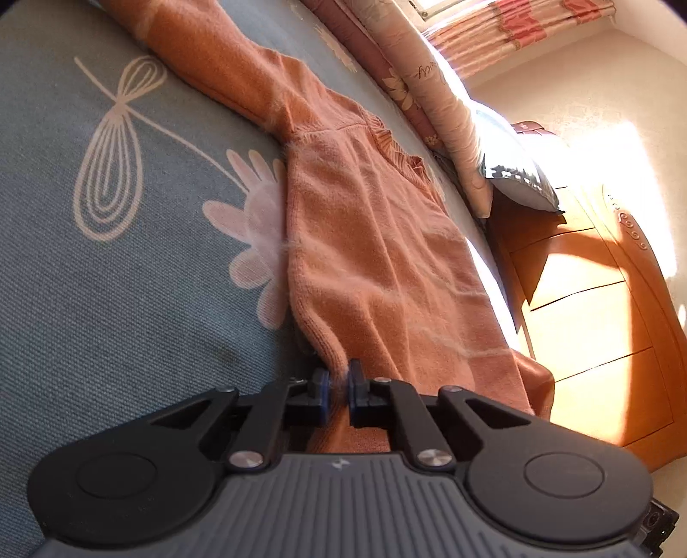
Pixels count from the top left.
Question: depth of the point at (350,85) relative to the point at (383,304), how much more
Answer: Approx. 11.1 inches

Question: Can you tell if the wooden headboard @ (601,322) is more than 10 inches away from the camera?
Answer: Yes

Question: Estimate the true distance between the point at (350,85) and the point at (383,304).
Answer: Approx. 18.4 inches

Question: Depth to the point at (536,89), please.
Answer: Approx. 62.3 inches

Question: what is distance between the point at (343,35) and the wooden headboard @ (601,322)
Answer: Approx. 44.2 inches

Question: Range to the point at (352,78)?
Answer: Approx. 20.7 inches

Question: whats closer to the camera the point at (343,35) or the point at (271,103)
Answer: The point at (271,103)

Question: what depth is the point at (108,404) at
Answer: Approx. 3.2 inches

